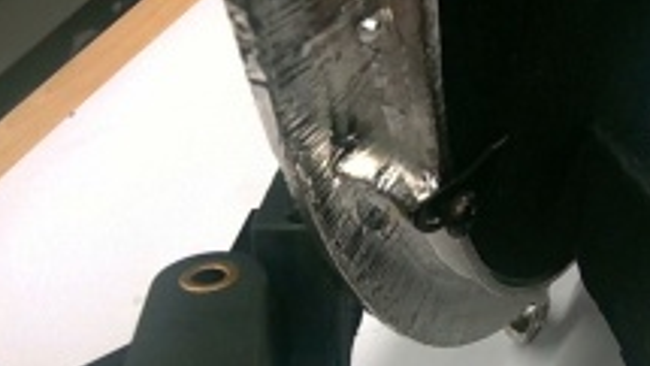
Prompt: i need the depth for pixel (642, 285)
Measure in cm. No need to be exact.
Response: Pixel (642, 285) sits about 8 cm away.

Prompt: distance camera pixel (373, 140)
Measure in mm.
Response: Somewhere near 72 mm.

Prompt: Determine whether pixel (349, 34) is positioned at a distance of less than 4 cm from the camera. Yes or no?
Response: no

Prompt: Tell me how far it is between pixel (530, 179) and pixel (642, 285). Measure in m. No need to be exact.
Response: Just about 0.02 m.

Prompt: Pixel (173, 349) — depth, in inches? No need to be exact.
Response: The depth is 3 in.

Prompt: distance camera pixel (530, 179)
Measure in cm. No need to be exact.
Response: The camera is 9 cm from pixel (530, 179).

